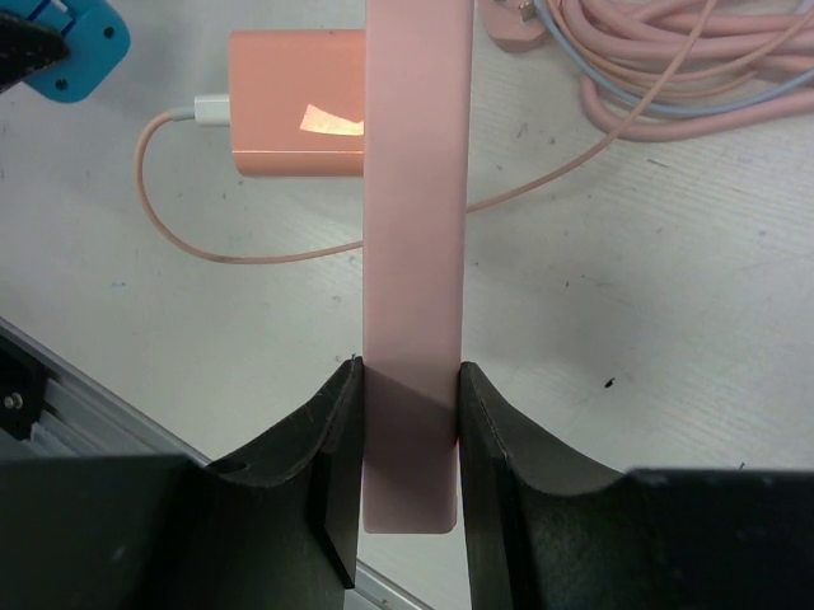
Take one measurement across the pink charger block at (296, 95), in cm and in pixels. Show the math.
Physical size ≈ 3.6 cm
Edge pixels: (296, 31), (296, 174)
Size in the image = 174 - 31 = 143 px
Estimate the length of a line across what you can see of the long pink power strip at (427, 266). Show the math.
Physical size ≈ 2.5 cm
Edge pixels: (363, 265), (463, 267)
Size in the image = sqrt((463 - 363)^2 + (267 - 265)^2) = 100 px
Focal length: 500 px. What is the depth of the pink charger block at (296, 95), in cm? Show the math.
Depth = focal length * physical size / size in the image = 500 * 3.6 / 143 = 12.6 cm
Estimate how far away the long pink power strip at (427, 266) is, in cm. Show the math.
Depth = focal length * physical size / size in the image = 500 * 2.5 / 100 = 12.5 cm
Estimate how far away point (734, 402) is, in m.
0.223
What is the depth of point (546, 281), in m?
0.246
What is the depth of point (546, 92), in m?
0.233
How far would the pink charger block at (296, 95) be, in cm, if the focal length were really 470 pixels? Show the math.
Depth = focal length * physical size / size in the image = 470 * 3.6 / 143 = 11.8 cm
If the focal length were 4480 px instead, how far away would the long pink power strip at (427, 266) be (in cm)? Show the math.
Depth = focal length * physical size / size in the image = 4480 * 2.5 / 100 = 112.0 cm
